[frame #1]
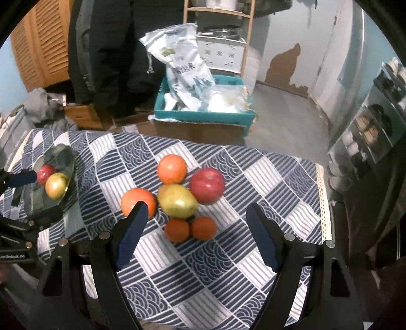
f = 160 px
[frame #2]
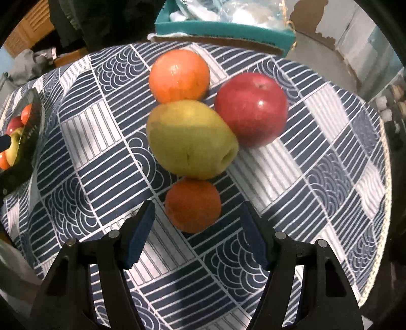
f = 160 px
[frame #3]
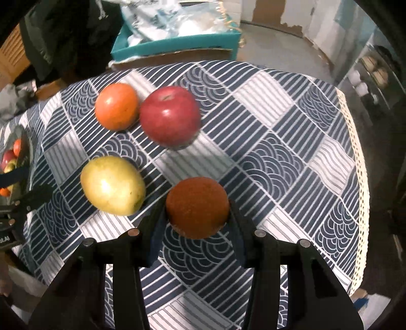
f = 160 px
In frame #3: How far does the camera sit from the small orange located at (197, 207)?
Roughly 9.7 cm from the viewpoint.
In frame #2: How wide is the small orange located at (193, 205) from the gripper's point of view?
About 4.4 cm.
